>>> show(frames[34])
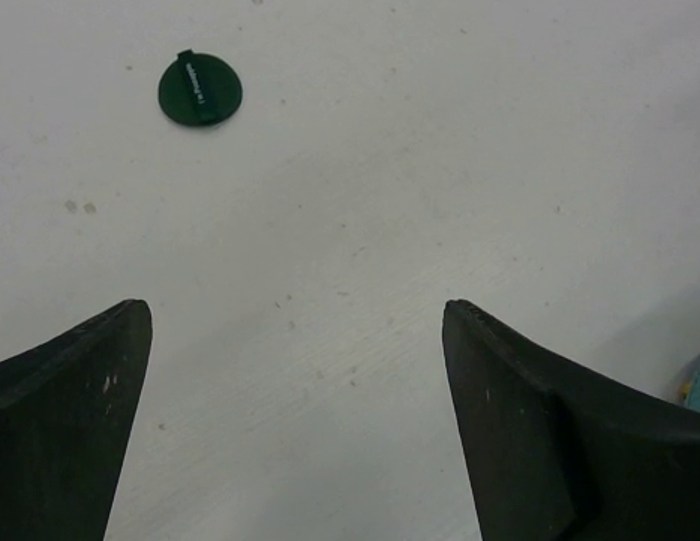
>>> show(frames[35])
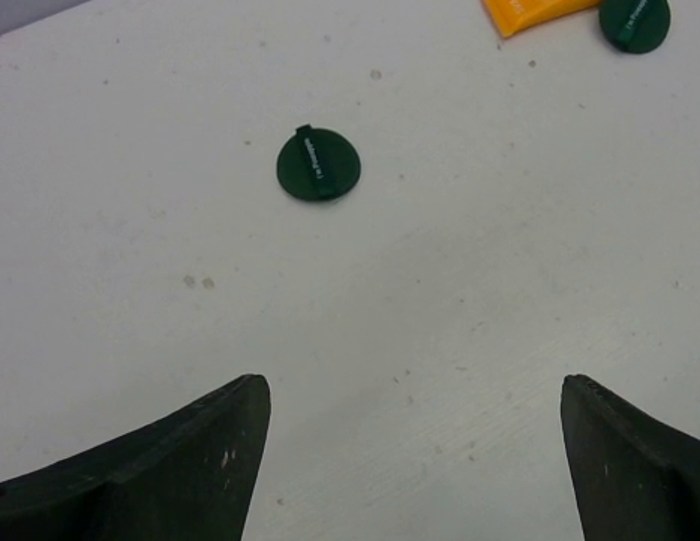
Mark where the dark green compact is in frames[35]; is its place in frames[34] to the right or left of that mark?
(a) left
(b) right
a
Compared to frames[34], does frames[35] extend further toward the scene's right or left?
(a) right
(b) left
b
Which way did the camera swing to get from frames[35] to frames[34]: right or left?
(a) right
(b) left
a
